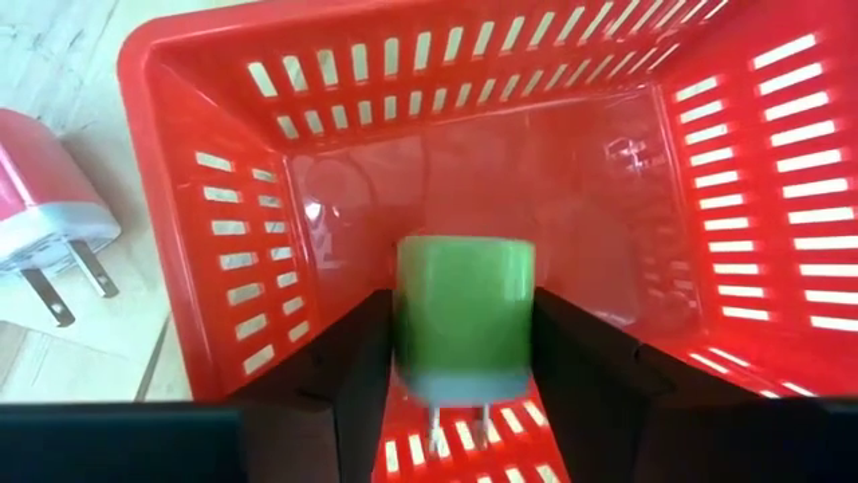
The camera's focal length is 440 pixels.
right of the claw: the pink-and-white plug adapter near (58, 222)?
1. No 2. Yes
1.
